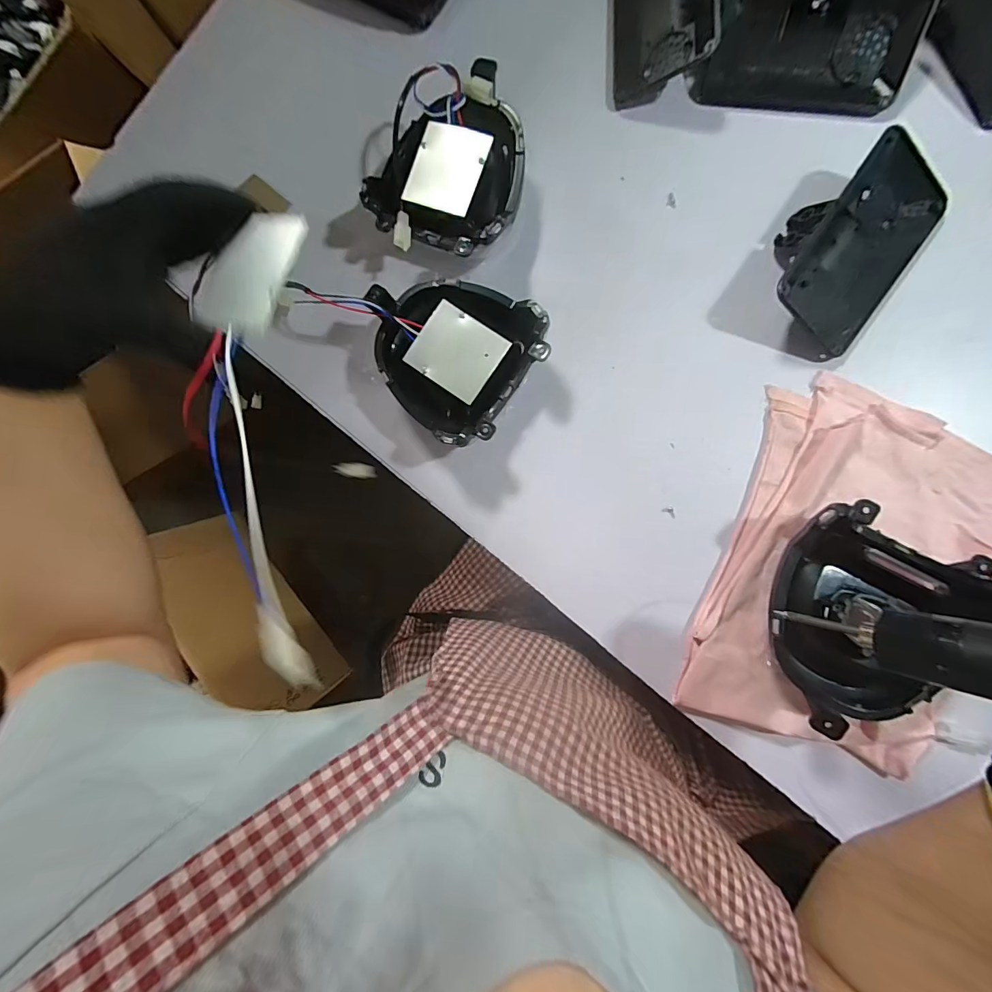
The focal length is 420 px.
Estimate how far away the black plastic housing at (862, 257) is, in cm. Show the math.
Opposite edges: (923, 157), (794, 321)
Physical size ≈ 16.9 cm
Size in pixels = √((923 - 794)² + (321 - 157)²) = 209 px
Distance = focal length × physical size / size in pixels = 420 × 16.9 / 209 = 34.0 cm
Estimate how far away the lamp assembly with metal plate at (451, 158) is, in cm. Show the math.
Opposite edges: (444, 63), (444, 251)
Physical size ≈ 17.2 cm
Size in pixels = 251 - 63 = 188 px
Distance = focal length × physical size / size in pixels = 420 × 17.2 / 188 = 38.4 cm
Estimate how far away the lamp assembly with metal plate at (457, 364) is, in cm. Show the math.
Opposite edges: (374, 351), (551, 351)
Physical size ≈ 15.7 cm
Size in pixels = 551 - 374 = 177 px
Distance = focal length × physical size / size in pixels = 420 × 15.7 / 177 = 37.3 cm
